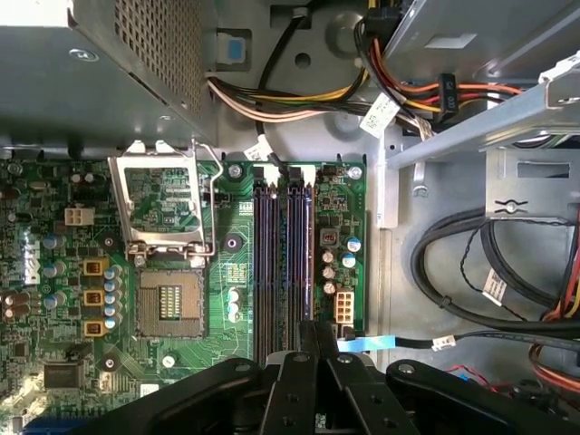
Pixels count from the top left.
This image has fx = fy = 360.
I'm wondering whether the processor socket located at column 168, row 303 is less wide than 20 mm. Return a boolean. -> False
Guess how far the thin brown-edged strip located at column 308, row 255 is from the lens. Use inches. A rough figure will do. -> 8 in.
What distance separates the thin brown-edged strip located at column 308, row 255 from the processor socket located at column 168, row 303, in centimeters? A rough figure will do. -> 9 cm.
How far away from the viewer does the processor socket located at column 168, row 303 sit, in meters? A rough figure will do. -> 0.22 m.
